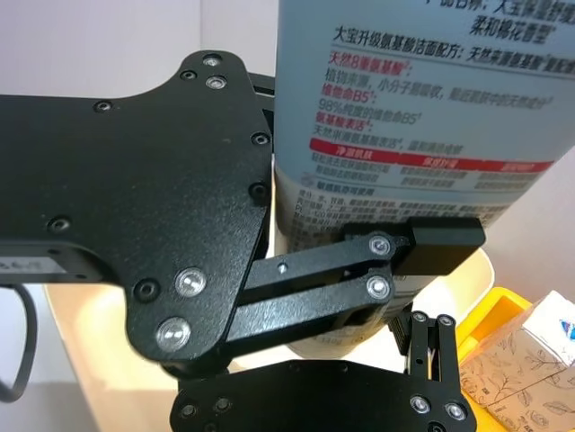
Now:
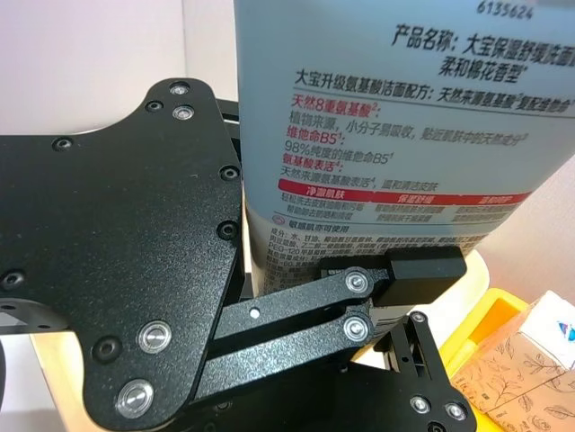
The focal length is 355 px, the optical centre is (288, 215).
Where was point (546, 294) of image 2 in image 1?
[550, 294]
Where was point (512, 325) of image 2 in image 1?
[515, 322]
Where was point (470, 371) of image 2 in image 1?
[471, 365]
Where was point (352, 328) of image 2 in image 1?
[375, 287]
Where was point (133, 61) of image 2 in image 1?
[150, 51]
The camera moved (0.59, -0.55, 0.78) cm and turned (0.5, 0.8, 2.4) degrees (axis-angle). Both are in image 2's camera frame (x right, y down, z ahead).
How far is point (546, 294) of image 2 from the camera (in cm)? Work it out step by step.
Match in image 1: (550, 294)
Lens distortion: small
Without the rotation = (550, 294) rotated by (-0.5, -0.8, -2.4) degrees = (546, 286)
Disparity in y = 286 - 294 = -8 px, too small to triangulate
Estimated depth ≈ 27.2 cm
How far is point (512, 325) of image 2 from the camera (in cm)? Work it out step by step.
Match in image 1: (515, 322)
Lens distortion: small
Without the rotation = (515, 322) rotated by (-0.5, -0.8, -2.4) degrees = (513, 315)
Disparity in y = 315 - 325 = -10 px
Pixels from centre = 315 - 215 = 100 px
Depth = (focal length * move down - pixels from centre * move ahead) / disparity = (355 * (-0.55) - 100 * 0.78) / (-10) = (-195.25 - 78) / (-10) = -273.25 / (-10) = 27.3 cm
